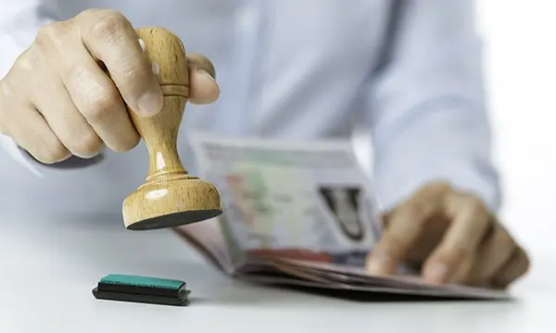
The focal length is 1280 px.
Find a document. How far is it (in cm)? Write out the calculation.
Position in the image: (297, 218)
Edges: (197, 168), (509, 296)
Size in the image = sqrt((509 - 197)^2 + (296 - 168)^2) = 337 px
Actual size: about 16.5 cm
Depth = focal length * actual size / size in the image = 1280 * 16.5 / 337 = 62.7 cm
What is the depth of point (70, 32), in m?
0.450
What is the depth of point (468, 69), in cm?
78.6
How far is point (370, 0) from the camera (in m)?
0.765
